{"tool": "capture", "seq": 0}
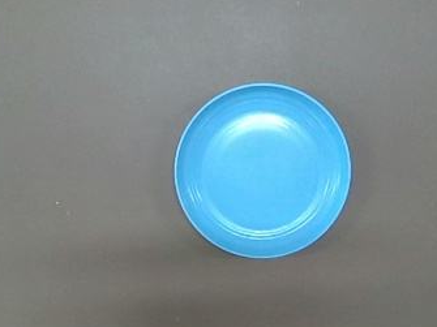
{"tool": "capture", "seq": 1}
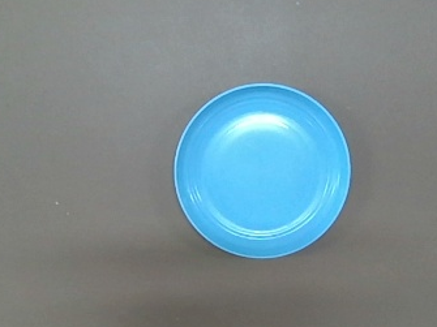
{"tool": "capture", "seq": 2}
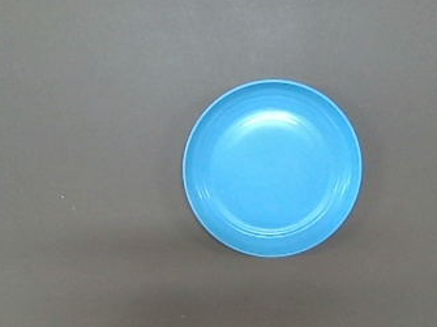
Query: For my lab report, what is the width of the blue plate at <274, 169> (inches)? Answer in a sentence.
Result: That'd be about 7.8 inches.
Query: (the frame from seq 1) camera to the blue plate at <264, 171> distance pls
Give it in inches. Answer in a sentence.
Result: The camera is 23.0 inches from the blue plate at <264, 171>.
